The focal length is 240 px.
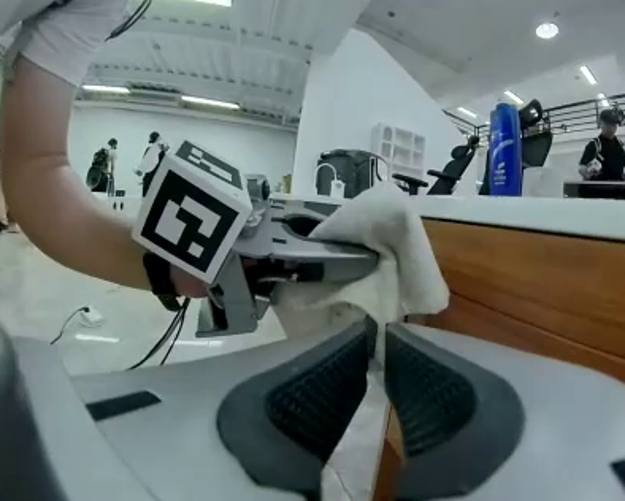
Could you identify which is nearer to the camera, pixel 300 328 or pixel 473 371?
pixel 473 371

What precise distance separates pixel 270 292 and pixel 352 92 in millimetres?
3585

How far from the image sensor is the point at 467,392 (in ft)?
0.185

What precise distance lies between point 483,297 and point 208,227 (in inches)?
8.83

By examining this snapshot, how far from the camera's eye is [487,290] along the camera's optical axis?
175mm

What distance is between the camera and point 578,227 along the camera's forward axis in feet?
0.321

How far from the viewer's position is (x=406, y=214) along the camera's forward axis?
6.97 inches

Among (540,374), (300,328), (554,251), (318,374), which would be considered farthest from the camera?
(300,328)

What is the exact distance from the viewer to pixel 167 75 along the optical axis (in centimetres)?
393.0

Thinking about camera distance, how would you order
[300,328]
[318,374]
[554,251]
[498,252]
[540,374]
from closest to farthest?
[540,374]
[318,374]
[554,251]
[498,252]
[300,328]

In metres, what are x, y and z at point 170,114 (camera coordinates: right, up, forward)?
(-3.587, 3.017, 5.069)

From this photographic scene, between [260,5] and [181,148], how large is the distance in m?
3.359

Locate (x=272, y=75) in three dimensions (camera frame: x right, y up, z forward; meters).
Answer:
(-0.913, 3.130, 3.770)

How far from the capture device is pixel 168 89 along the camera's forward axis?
4.472 m

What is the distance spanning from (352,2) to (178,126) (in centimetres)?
508.3

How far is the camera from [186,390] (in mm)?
65

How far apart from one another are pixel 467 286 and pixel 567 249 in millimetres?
101

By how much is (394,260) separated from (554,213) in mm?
138

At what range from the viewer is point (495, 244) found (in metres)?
0.166

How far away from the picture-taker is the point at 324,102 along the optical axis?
282.2cm

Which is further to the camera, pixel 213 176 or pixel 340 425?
pixel 213 176

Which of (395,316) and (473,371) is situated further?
(395,316)

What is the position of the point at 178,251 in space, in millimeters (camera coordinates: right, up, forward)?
(-89, -3, 160)
